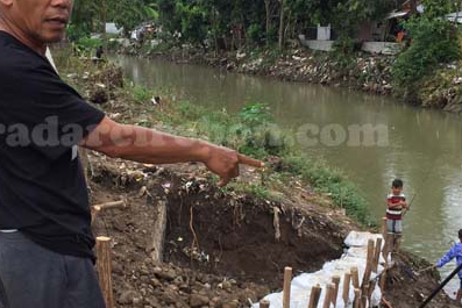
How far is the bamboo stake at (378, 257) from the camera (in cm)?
484.6
